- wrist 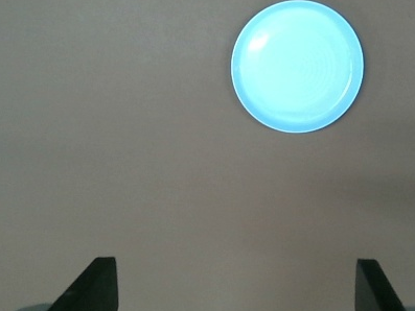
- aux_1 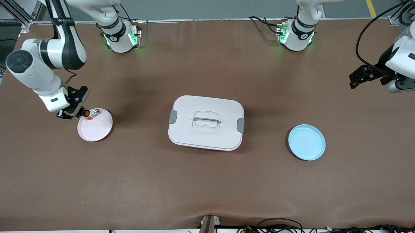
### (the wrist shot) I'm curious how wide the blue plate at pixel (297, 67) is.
186 mm

